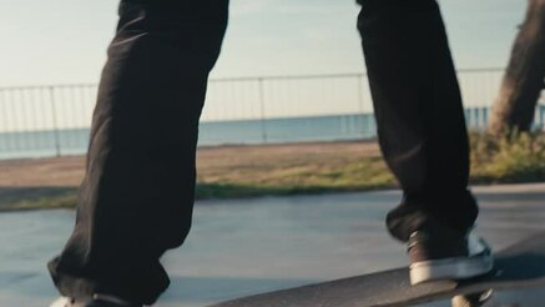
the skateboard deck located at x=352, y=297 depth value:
1.52 m
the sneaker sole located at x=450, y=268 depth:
1.45 m
